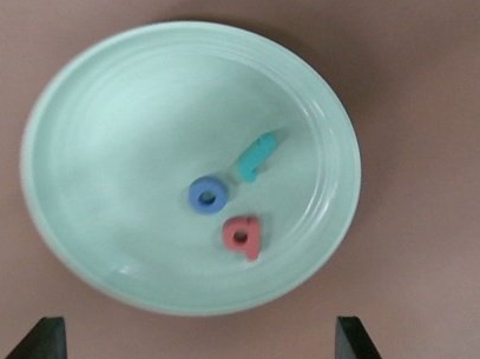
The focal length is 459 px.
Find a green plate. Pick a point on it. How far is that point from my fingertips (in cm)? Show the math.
Where the fingertips would meet: at (202, 327), depth: about 16.4 cm
Green plate: at (86, 161), depth: about 28.4 cm
Ahead = object depth - fingertip depth = 28.4 - 16.4 = 12.0 cm
Right of the fingertips: about -7.9 cm
Down from the fingertips: about -5.8 cm
Distance = sqrt(ahead^2 + right^2 + down^2) = sqrt(12.0^2 + (-7.9)^2 + (-5.8)^2) = 15.5 cm
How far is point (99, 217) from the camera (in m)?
0.30
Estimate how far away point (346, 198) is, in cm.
27.8
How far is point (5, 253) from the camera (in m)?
0.32
